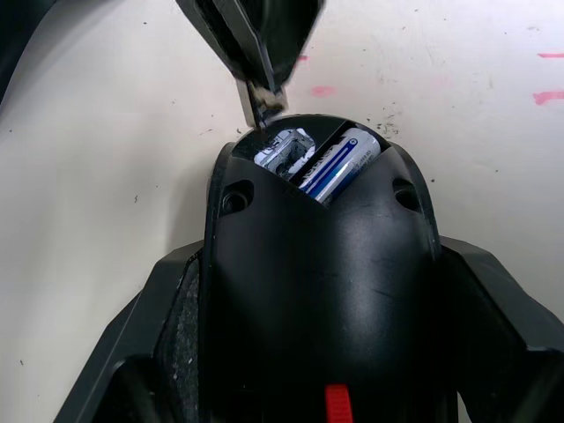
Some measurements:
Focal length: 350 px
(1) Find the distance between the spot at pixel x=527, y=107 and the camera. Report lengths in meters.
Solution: 0.13 meters.
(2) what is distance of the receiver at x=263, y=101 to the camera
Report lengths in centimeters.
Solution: 9 centimeters.
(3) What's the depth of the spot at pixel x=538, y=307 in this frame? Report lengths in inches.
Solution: 2 inches.
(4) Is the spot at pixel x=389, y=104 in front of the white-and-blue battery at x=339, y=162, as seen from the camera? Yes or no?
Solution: No.
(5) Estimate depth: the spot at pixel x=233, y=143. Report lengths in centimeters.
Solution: 11 centimeters.
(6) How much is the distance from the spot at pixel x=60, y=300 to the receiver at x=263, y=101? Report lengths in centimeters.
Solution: 8 centimeters.
